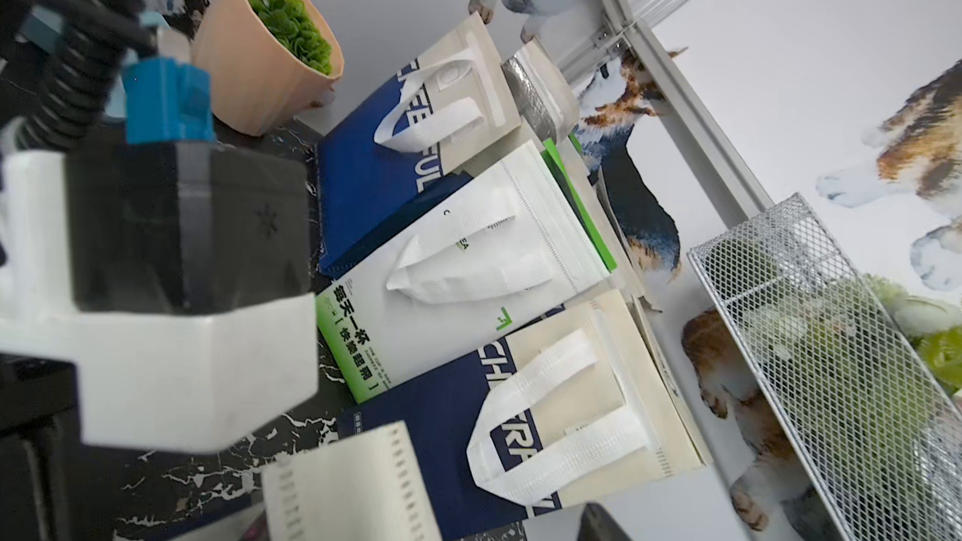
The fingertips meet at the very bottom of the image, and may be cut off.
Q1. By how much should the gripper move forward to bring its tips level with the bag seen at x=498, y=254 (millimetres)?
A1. 276 mm

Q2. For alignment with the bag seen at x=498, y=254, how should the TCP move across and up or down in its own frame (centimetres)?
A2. right by 4.7 cm, down by 6.7 cm

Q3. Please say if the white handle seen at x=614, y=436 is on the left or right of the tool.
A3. right

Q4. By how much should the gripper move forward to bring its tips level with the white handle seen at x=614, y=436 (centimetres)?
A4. 15.5 cm

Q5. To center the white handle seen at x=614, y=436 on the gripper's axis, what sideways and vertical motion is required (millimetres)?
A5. right by 113 mm, down by 133 mm

